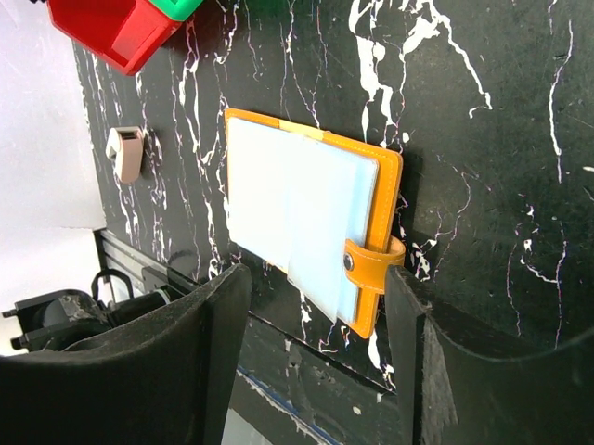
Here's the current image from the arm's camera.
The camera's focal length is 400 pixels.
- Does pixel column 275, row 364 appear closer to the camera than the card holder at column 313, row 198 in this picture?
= no
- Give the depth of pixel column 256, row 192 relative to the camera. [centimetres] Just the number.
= 28.0
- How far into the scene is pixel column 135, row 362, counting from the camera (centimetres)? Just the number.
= 6.6
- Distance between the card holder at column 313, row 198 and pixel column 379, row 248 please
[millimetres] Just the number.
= 53
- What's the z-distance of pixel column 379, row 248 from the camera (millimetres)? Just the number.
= 196
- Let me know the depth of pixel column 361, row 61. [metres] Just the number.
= 0.200
